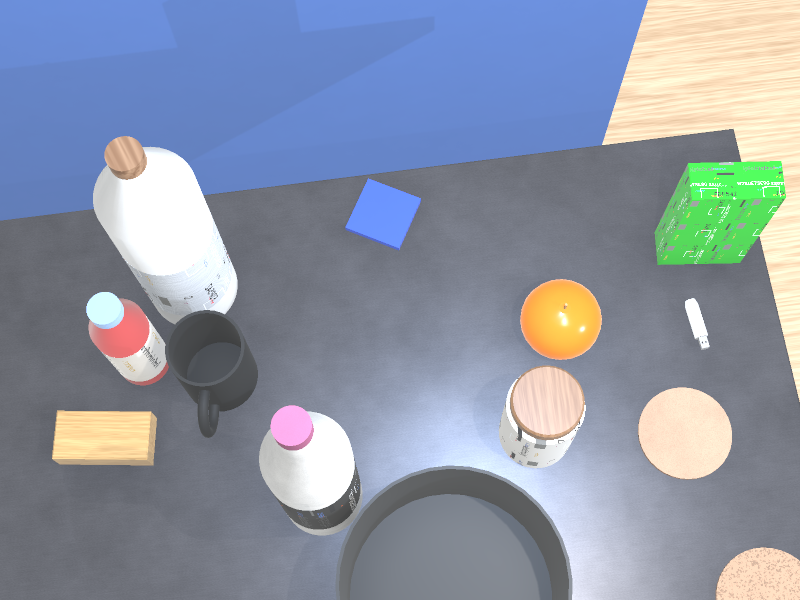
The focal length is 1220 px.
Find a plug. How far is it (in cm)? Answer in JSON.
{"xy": [697, 323], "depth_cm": 120.3}
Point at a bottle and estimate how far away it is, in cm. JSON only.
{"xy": [311, 470], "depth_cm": 94.7}
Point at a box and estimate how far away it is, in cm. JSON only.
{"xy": [719, 211], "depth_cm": 110.6}
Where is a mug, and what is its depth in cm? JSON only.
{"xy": [208, 360], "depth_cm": 120.8}
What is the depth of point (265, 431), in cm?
118.8
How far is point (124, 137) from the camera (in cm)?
94.8
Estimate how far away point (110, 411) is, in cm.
116.7
